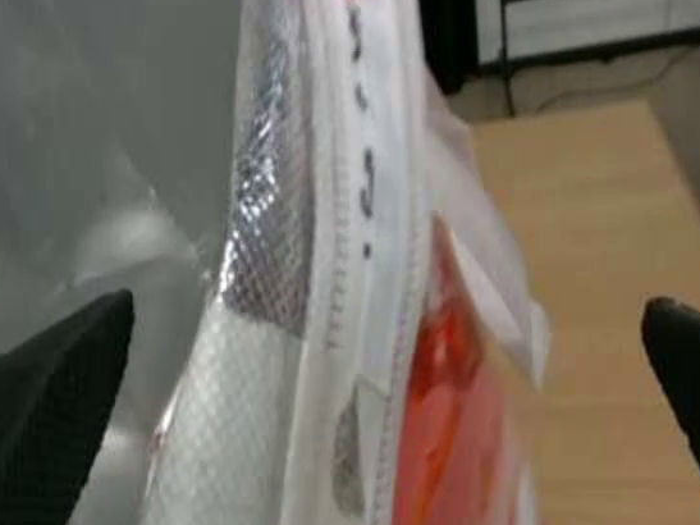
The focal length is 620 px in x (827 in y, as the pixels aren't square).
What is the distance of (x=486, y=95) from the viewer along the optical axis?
2.65 metres

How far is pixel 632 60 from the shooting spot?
2653 millimetres

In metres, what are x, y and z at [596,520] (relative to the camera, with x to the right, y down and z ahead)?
(0.132, 0.104, 0.332)

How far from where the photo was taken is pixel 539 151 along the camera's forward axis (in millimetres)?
631

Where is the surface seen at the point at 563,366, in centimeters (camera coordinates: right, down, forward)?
(14.2, 5.3, 41.6)

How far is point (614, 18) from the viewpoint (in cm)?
262.6

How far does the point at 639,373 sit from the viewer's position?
1.306 feet

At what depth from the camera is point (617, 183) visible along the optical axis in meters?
0.56

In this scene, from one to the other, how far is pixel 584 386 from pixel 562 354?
2.8 centimetres

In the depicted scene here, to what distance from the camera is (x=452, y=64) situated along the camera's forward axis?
272.1 centimetres

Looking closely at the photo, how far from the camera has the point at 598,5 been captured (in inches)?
102.85

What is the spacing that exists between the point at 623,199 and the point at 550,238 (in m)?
0.07

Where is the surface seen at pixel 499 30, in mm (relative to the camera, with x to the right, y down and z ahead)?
(633, -737, 2677)

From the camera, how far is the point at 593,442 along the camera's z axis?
0.37 meters
